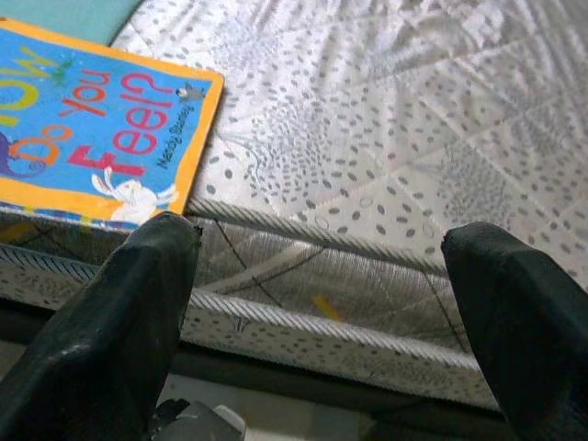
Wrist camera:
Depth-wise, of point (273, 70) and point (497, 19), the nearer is point (273, 70).
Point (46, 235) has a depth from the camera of 24.2 cm.
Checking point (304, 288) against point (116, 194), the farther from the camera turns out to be point (304, 288).
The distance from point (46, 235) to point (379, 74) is 31.4 cm.
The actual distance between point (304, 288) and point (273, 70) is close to 20.1 cm.
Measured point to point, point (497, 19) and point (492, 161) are 29.0 cm apart.
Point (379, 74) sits 36.9 cm from the camera.
